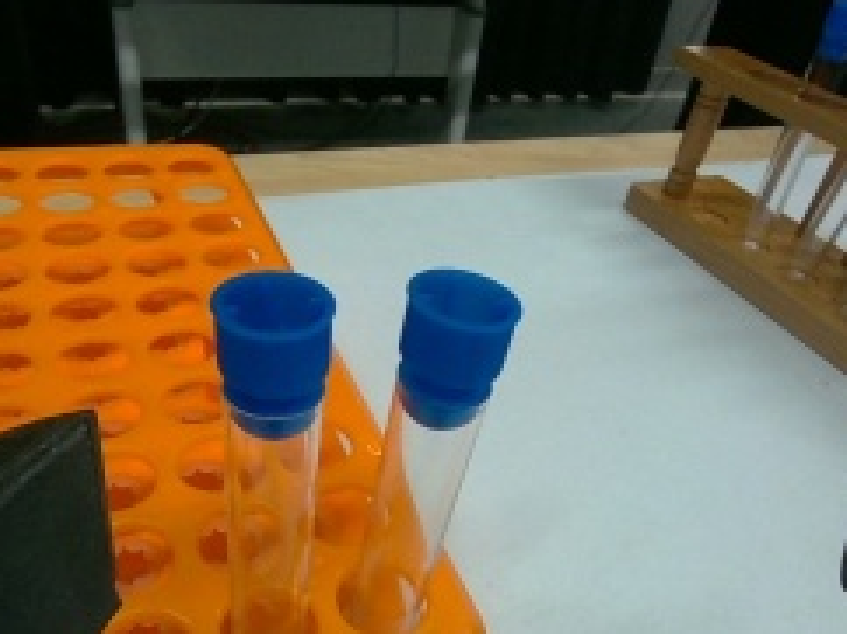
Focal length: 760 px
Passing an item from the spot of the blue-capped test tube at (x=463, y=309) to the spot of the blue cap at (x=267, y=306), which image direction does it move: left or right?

left

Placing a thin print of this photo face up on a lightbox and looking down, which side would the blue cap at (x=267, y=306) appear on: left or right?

left

